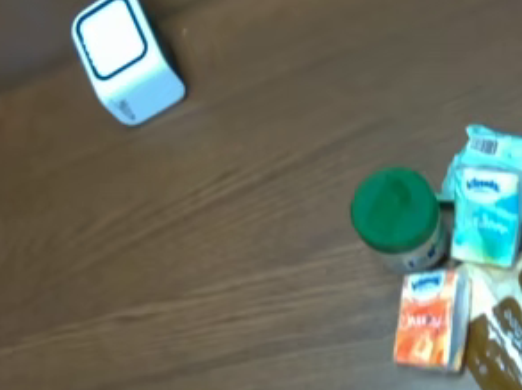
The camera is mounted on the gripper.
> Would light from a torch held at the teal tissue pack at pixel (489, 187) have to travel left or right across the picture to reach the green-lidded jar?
left
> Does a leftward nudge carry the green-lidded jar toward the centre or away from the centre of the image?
toward the centre
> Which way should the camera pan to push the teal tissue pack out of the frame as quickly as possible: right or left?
left
